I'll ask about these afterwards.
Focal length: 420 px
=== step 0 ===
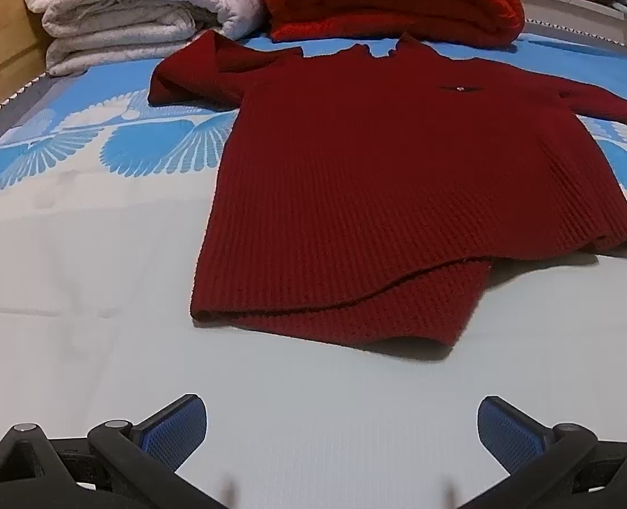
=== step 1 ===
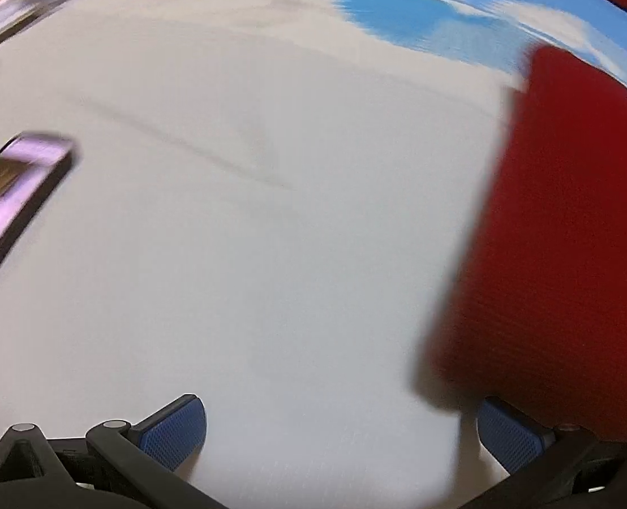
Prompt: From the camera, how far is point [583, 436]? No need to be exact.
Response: approx. 8 centimeters

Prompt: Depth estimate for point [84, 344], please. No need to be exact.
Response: approx. 18 centimeters

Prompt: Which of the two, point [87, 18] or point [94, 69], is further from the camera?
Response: point [87, 18]

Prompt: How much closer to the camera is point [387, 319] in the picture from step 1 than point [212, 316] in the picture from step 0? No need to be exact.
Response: 10 centimeters

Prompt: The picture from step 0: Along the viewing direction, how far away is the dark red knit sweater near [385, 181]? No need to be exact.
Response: approx. 37 centimeters

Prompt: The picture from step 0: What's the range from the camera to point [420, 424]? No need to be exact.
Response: approx. 22 centimeters

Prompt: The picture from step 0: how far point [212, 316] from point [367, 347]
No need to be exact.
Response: approx. 11 centimeters

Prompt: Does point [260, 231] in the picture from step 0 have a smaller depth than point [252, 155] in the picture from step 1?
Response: no

